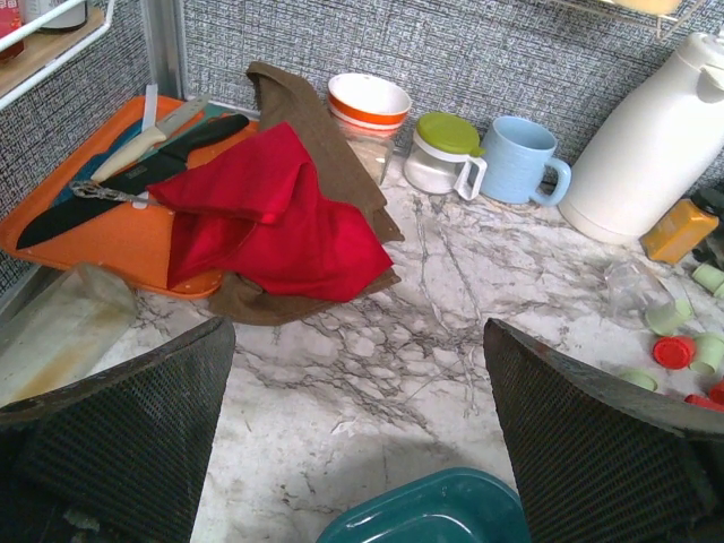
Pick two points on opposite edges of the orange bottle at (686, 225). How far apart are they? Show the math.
Actual span ≈ 5.4 cm
Opposite edges: (671, 209), (699, 240)
Span in the image = √((699 − 671)² + (240 − 209)²) = 42 px
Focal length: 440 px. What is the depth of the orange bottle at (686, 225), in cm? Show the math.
Distance from the camera = focal length × actual span / span in the image = 440 × 5.4 / 42 = 56.6 cm
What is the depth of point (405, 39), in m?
0.585
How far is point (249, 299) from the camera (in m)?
0.409
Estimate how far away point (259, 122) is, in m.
0.557
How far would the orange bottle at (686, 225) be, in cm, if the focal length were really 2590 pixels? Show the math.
Distance from the camera = focal length × actual span / span in the image = 2590 × 5.4 / 42 = 333.0 cm
